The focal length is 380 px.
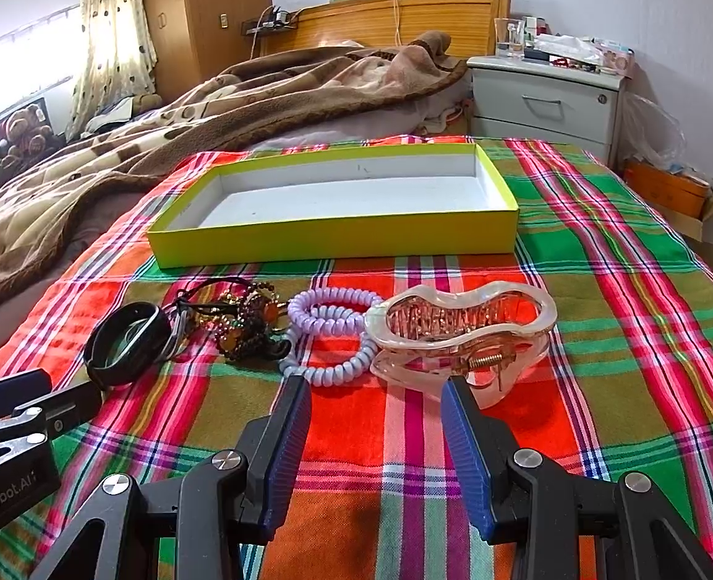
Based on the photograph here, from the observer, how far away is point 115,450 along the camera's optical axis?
0.502 feet

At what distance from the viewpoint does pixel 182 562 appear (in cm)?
4.7

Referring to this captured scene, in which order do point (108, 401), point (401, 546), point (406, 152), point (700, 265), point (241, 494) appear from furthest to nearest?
point (406, 152) > point (700, 265) > point (108, 401) > point (401, 546) > point (241, 494)

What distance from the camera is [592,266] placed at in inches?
8.97

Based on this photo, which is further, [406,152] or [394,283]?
[406,152]

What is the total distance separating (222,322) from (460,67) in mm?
1005

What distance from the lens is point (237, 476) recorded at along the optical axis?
74 millimetres

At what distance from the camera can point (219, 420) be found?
167mm

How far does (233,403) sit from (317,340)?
5.7 cm

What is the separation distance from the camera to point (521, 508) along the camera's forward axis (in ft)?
0.209

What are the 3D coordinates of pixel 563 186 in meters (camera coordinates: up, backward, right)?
(0.103, -0.327, 0.204)

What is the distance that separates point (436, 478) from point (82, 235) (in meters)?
0.600

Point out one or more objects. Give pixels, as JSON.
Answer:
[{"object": "clear pink hair clip", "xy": [462, 333]}, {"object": "lilac coil tie", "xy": [327, 327]}]

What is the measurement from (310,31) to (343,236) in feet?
6.128

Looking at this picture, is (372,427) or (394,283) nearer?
(372,427)

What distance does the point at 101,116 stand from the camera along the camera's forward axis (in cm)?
184.1

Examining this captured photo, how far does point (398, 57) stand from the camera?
35.63 inches

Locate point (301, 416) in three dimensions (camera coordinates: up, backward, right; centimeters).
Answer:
(-3.6, -10.4, -1.6)
